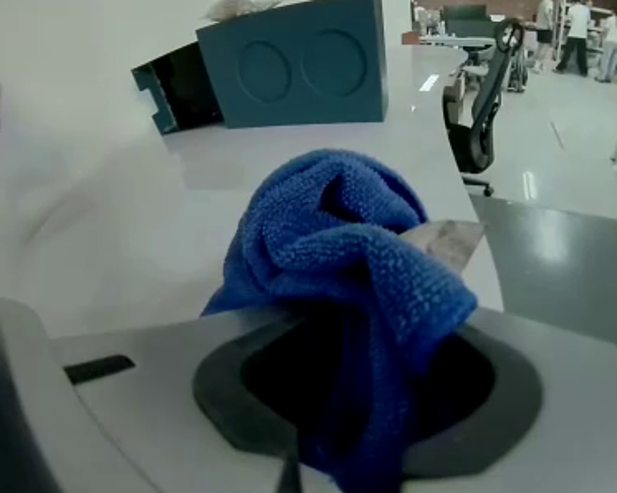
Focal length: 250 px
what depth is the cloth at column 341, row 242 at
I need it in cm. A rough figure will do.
9 cm

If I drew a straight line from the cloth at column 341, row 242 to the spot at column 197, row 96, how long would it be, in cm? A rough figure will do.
42 cm

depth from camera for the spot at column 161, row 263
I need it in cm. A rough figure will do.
20 cm

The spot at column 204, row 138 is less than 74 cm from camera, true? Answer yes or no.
yes

